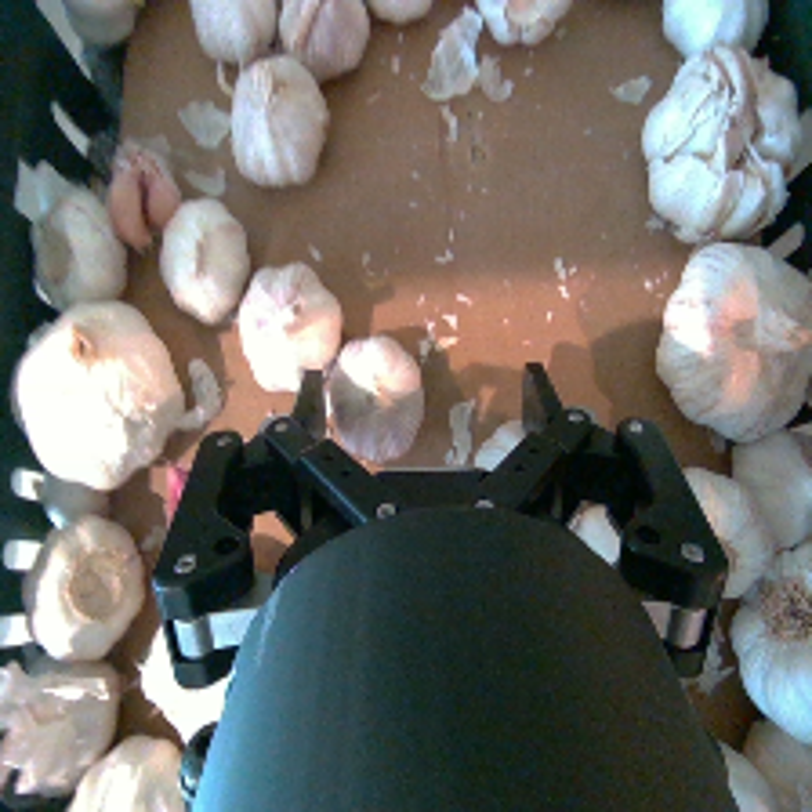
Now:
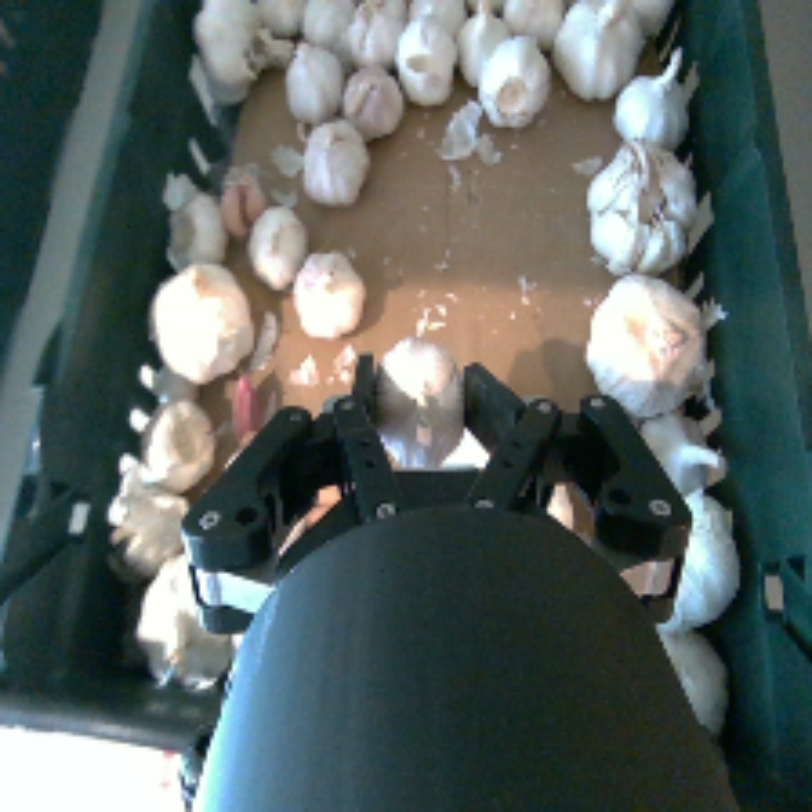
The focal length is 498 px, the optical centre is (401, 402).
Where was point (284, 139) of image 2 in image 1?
[198, 91]
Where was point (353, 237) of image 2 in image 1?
[314, 230]
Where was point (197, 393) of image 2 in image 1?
[105, 502]
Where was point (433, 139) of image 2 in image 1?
[414, 71]
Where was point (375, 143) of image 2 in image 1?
[331, 85]
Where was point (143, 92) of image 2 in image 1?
out of view
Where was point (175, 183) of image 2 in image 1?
[33, 177]
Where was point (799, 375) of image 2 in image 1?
out of view
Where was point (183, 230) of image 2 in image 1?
[53, 251]
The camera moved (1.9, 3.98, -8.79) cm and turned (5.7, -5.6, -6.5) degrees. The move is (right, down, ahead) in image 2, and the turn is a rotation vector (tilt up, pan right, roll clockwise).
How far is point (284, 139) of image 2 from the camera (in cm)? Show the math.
In image 1: (198, 91)
Lens distortion: too large to triangulate
Estimated depth ≈ 32.7 cm
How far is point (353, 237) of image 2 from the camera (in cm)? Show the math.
In image 1: (314, 230)
Lens distortion: too large to triangulate
Estimated depth ≈ 30.7 cm
